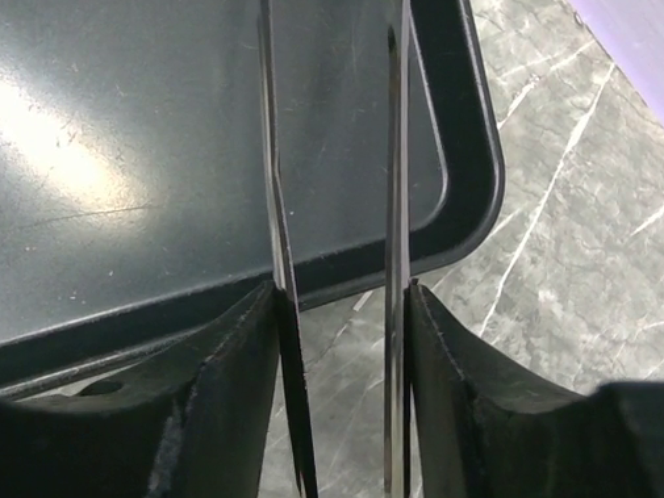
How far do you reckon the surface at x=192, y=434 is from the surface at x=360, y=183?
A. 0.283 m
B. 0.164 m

B. 0.164 m

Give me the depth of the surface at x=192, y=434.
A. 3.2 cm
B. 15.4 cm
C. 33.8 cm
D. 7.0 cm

D. 7.0 cm

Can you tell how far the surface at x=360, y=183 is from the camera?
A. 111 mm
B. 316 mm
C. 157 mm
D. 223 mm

D. 223 mm

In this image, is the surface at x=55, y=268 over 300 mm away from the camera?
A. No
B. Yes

A. No

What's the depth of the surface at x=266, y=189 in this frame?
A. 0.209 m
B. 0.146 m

A. 0.209 m

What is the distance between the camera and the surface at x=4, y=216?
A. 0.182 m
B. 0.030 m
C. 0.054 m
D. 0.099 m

A. 0.182 m

